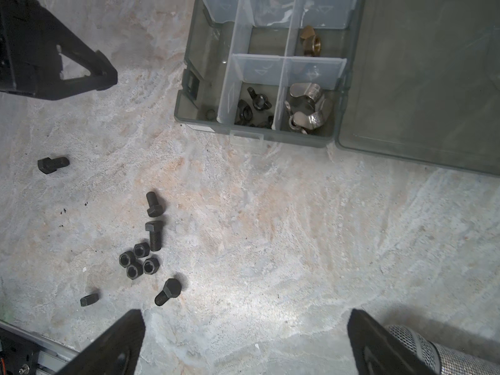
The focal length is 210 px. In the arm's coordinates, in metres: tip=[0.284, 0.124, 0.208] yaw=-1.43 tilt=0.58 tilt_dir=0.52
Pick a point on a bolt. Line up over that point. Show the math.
Bolt: at (172, 288)
Where the gripper would land: (277, 250)
Error right in the image ≈ -0.149 m
Error up in the image ≈ -0.051 m
Image right, in the arm's axes = (cos(yaw), sin(yaw)) = (cos(-1.43), sin(-1.43)) = (0.140, -0.990)
Image up, in the arm's axes = (-sin(yaw), cos(yaw)) = (0.990, 0.140)
Move = error right × image right + error up × image up = -0.149 × (0.140, -0.990) + (-0.051) × (0.990, 0.140) = (-0.071, 0.140) m
New position = tip + move = (0.284, 0.124) + (-0.071, 0.140) = (0.213, 0.264) m
Length of the move = √((-0.071)² + 0.140²) = 0.157 m
Already lined up (within 0.02 m)? 0.157 ≥ 0.02, so no
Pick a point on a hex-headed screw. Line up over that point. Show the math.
Hex-headed screw: at (156, 208)
Where the gripper would land: (277, 250)
Error right in the image ≈ -0.174 m
Error up in the image ≈ 0.056 m
Image right, in the arm's axes = (cos(yaw), sin(yaw)) = (cos(-1.43), sin(-1.43)) = (0.140, -0.990)
Image up, in the arm's axes = (-sin(yaw), cos(yaw)) = (0.990, 0.140)
Move = error right × image right + error up × image up = -0.174 × (0.140, -0.990) + 0.056 × (0.990, 0.140) = (0.031, 0.180) m
New position = tip + move = (0.284, 0.124) + (0.031, 0.180) = (0.315, 0.304) m
Length of the move = √(0.031² + 0.180²) = 0.183 m
Already lined up (within 0.02 m)? 0.183 ≥ 0.02, so no
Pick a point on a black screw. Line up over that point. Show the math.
Black screw: at (49, 164)
Where the gripper would land: (277, 250)
Error right in the image ≈ -0.385 m
Error up in the image ≈ 0.130 m
Image right, in the arm's axes = (cos(yaw), sin(yaw)) = (cos(-1.43), sin(-1.43)) = (0.140, -0.990)
Image up, in the arm's axes = (-sin(yaw), cos(yaw)) = (0.990, 0.140)
Move = error right × image right + error up × image up = -0.385 × (0.140, -0.990) + 0.130 × (0.990, 0.140) = (0.075, 0.399) m
New position = tip + move = (0.284, 0.124) + (0.075, 0.399) = (0.359, 0.523) m
Length of the move = √(0.075² + 0.399²) = 0.406 m
Already lined up (within 0.02 m)? 0.406 ≥ 0.02, so no
